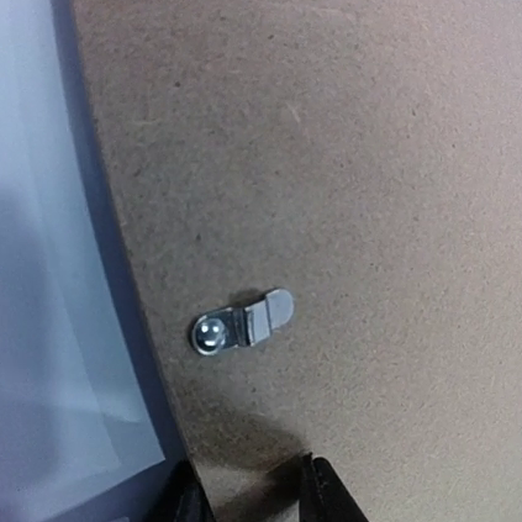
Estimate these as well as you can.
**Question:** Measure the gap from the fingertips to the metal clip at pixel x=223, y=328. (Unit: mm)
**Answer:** about 39 millimetres

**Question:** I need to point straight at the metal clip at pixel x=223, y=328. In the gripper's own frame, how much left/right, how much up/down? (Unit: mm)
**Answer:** left 5 millimetres, up 38 millimetres

